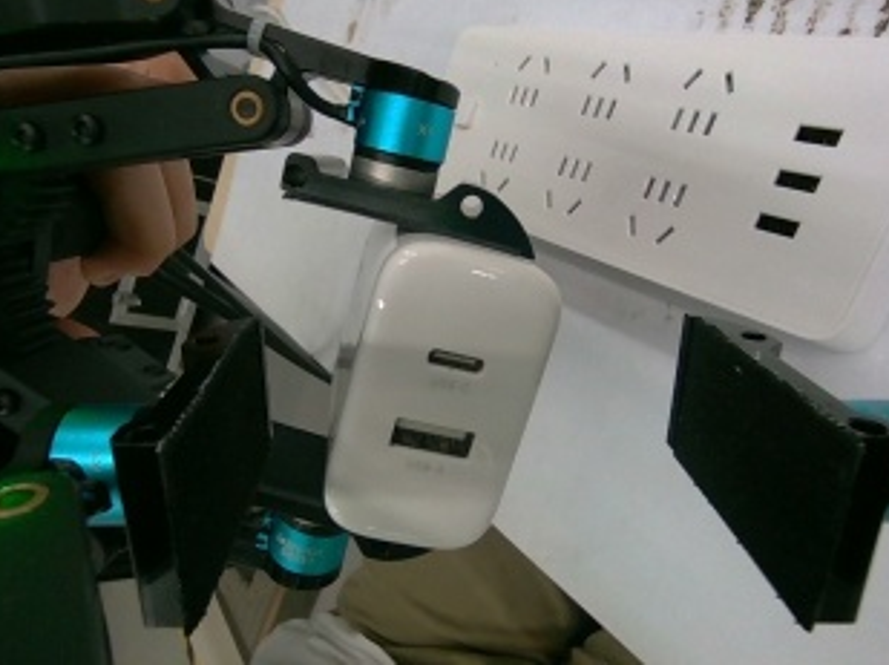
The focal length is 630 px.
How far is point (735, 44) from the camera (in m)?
0.208
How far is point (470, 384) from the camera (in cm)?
7.7
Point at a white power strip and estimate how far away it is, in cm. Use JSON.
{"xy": [737, 165], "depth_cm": 20.1}
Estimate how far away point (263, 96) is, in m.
0.079
